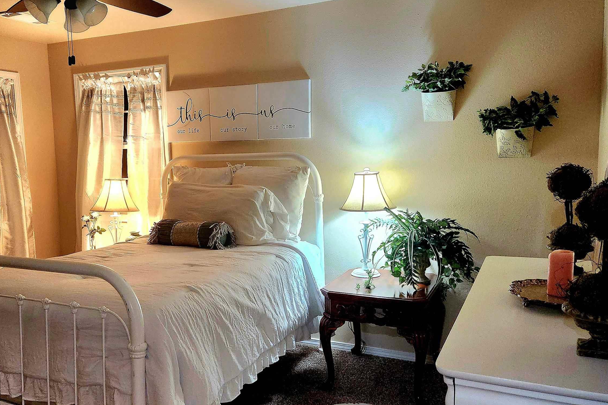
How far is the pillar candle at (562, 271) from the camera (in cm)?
172.4
